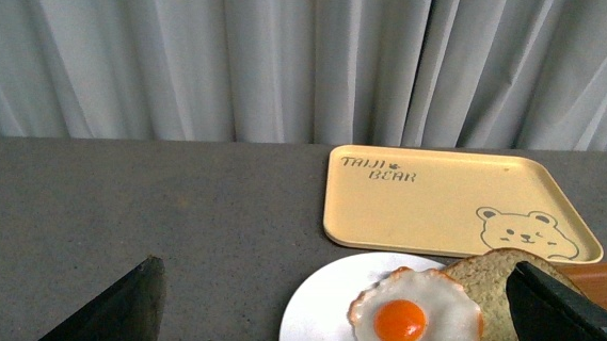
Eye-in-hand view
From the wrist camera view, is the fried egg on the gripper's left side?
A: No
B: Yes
A
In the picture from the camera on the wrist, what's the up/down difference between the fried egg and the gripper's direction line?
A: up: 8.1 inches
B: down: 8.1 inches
B
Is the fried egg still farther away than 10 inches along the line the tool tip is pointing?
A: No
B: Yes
A
